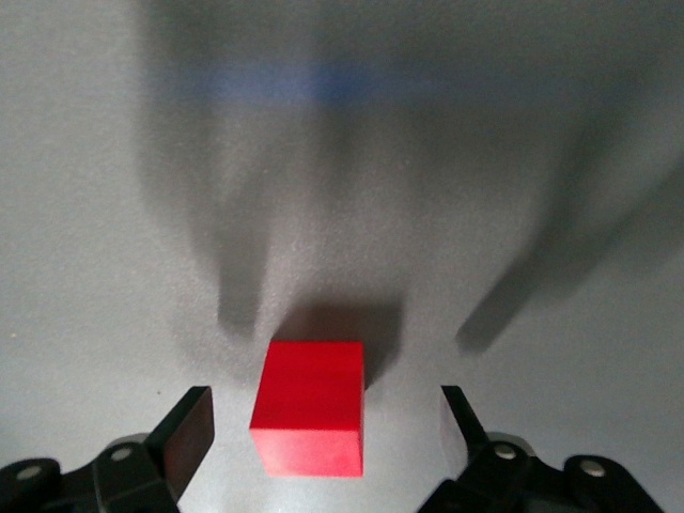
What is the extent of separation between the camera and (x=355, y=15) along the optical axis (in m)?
0.09

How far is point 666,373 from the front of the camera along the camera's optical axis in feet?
0.52

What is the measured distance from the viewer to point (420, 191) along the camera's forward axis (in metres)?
0.11

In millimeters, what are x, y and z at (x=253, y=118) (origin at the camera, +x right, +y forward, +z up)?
(-22, 102, 35)

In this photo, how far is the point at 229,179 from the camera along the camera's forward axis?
11.3 cm

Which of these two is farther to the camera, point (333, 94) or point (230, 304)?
point (230, 304)

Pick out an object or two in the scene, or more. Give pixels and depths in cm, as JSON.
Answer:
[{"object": "red cube", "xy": [311, 408], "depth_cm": 13.5}]

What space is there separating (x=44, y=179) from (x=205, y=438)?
3.89 inches

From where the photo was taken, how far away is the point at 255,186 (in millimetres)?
114

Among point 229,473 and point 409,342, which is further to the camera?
point 229,473

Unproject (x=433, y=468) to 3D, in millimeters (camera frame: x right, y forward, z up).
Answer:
(48, 225, -115)

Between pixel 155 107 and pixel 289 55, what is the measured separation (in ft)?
0.12

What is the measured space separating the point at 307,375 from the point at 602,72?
121 millimetres

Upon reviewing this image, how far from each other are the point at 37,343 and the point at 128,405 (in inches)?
2.04

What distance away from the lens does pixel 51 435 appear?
22.9 centimetres

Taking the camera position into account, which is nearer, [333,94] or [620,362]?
[333,94]

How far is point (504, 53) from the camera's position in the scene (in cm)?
8.8

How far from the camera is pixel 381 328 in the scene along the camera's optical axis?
0.15 m
